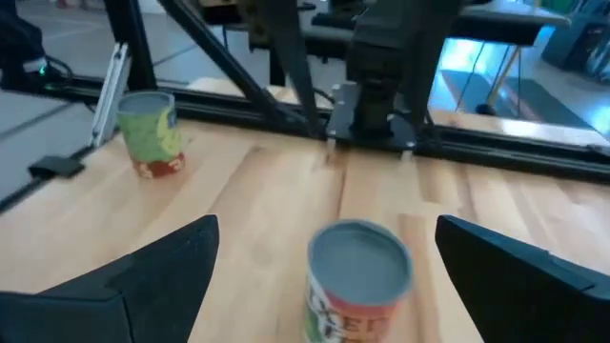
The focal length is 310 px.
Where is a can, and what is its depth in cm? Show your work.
Position in the image: (360, 265)
Endpoints: (309, 280), (410, 285)
Span in pixels = √((410 - 309)² + (285 - 280)²) = 101 px
Real span ≈ 5.8 cm
Depth = focal length · real span / span in pixels = 310 · 5.8 / 101 = 17.8 cm
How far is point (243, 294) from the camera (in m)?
0.255
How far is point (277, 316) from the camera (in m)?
0.242
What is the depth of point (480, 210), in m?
0.358
